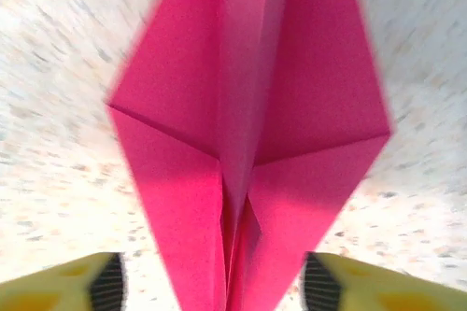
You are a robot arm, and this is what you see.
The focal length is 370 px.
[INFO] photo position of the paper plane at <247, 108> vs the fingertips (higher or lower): higher
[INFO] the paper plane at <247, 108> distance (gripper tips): 5.5 centimetres
